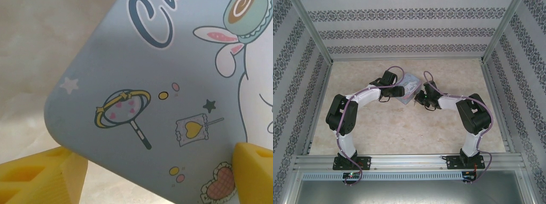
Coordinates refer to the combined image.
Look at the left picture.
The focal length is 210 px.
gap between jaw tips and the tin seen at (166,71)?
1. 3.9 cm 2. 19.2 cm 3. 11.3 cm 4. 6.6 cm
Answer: 1. 3.9 cm
